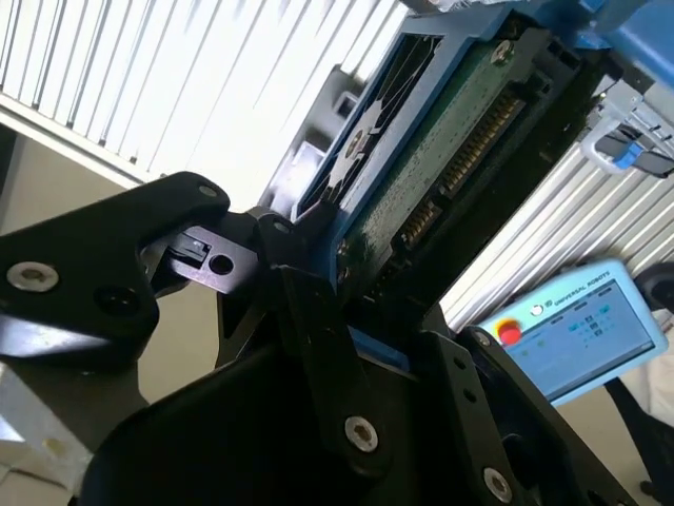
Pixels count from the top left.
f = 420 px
Which is closer to the camera if you compare the spot at pixel (558,328) and the spot at pixel (510,103)?
spot at pixel (510,103)

Estimate depth: the teach pendant at (574,328). I need it in centimetres. Just the number.
60.6

Range to the spot at pixel (182,202) (centimetres)? Just the number.
10.1

What's the camera depth reading for the spot at pixel (317,37) (centimetres)? Just the number.
45.4

Depth reading at the spot at pixel (63,56) (centimetres)? Just the number.
47.1

I'd like to know how much farther the spot at pixel (637,313) is than the spot at pixel (490,431) from where the camera is. I need it in centimetres. Just the number.
49.9

How much is the distance from the teach pendant at (574,328) to the spot at pixel (63,56) (centimetres)? Just the number.
75.3

What is the Euclidean distance between the spot at pixel (510,103) and the spot at pixel (182,202) (centimetres)? Just the number.
8.0

